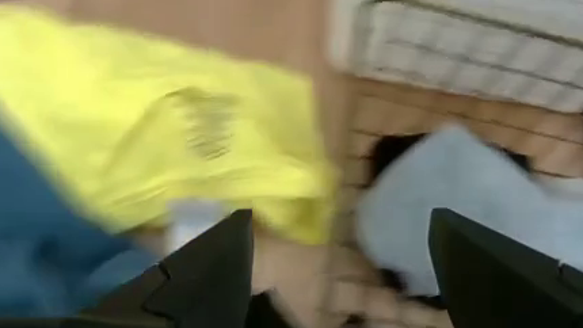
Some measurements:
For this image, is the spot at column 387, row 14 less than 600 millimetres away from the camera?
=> Yes.
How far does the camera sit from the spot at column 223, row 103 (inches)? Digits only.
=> 11.9
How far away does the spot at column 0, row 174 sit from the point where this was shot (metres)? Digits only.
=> 0.267
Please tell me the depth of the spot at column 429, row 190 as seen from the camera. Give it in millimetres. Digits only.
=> 288
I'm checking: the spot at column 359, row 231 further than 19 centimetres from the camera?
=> Yes.
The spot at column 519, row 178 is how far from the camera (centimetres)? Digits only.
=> 27.9
